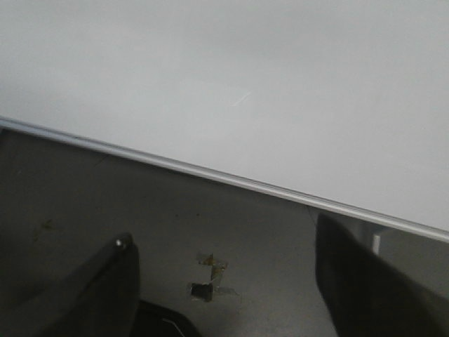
The gap between the jaw tips and the whiteboard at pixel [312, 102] is about 27 cm.
